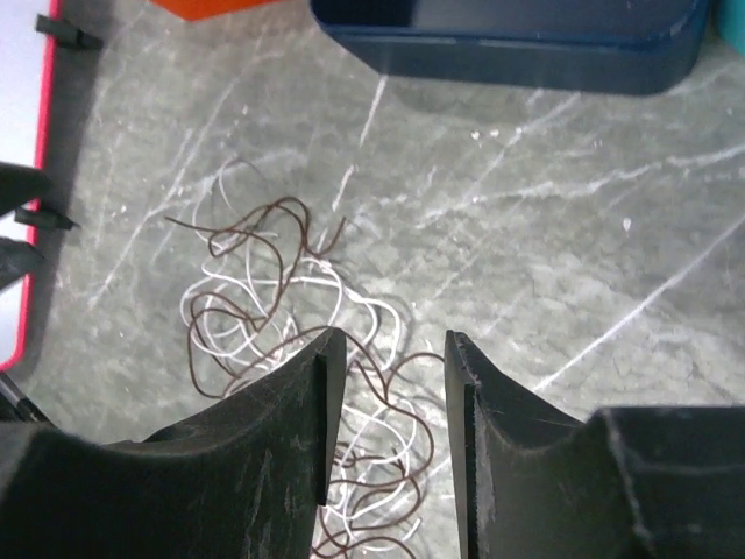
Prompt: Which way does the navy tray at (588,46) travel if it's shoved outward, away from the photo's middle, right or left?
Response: Right.

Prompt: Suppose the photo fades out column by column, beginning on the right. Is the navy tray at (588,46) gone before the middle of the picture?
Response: Yes.

